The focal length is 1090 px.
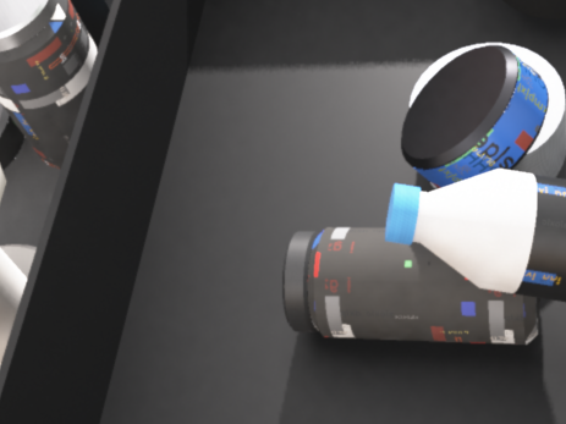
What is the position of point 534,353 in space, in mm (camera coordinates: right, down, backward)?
(144, 81, -625)

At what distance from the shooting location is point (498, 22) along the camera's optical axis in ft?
2.50

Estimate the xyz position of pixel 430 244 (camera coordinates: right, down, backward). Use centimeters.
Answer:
(7.5, 1.7, -55.1)

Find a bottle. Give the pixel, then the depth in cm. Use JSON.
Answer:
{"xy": [550, 238], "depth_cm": 52.7}

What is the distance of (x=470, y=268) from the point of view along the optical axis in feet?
1.78

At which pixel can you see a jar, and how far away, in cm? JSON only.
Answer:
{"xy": [27, 49], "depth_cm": 67.7}

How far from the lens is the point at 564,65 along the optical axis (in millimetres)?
729

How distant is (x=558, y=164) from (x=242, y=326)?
221 mm

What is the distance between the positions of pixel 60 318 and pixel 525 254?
0.26 metres

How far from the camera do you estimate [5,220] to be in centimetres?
77.4

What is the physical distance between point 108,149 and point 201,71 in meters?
0.15

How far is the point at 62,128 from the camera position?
0.74 metres

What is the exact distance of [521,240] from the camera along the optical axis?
0.53m

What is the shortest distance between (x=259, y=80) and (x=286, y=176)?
9.0 cm

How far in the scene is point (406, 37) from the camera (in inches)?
30.48

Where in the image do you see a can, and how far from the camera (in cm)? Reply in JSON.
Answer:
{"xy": [474, 116], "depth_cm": 58.4}

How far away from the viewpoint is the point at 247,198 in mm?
731
